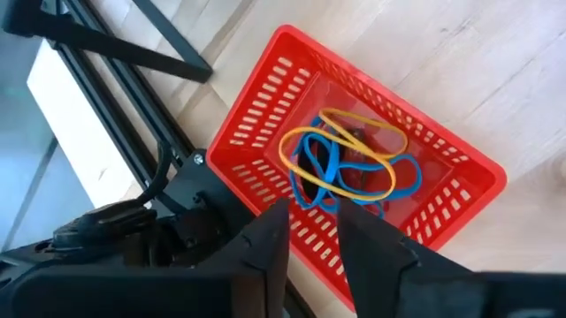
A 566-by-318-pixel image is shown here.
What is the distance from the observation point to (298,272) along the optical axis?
25.2cm

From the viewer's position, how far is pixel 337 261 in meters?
0.20

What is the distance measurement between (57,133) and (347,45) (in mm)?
440

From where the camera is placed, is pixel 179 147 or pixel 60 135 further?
pixel 60 135

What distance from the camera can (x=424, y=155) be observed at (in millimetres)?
197

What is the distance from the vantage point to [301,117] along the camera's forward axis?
0.781ft

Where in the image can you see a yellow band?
(355, 145)

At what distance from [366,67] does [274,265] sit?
0.18 m

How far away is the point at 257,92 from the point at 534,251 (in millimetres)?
204

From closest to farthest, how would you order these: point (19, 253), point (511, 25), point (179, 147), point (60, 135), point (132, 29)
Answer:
point (19, 253)
point (511, 25)
point (179, 147)
point (132, 29)
point (60, 135)

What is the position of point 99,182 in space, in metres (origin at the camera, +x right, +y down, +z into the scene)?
(-0.250, 0.028, 0.381)

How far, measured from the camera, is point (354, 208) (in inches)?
3.73

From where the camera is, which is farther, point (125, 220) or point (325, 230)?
point (325, 230)

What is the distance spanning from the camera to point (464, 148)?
138 mm

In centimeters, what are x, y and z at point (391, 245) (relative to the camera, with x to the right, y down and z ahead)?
(2.6, 2.0, 6.9)

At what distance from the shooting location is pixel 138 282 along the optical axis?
3.5 cm

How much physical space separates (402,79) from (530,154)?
9.0 centimetres

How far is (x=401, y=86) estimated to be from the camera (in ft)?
0.67
